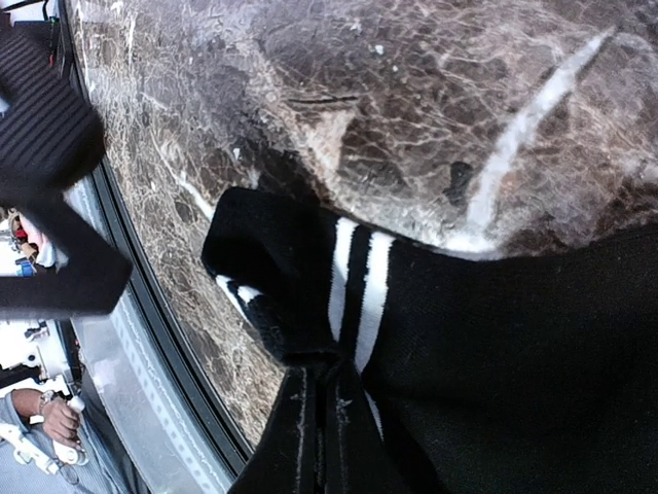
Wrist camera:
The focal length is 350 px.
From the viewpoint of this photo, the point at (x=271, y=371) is 0.116 m away.
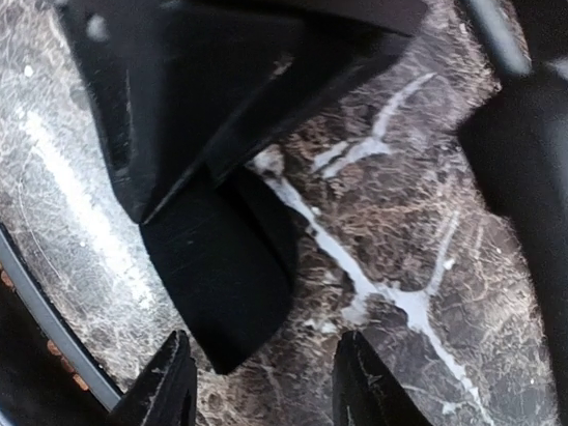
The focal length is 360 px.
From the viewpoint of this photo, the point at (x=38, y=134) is 0.110 m away.
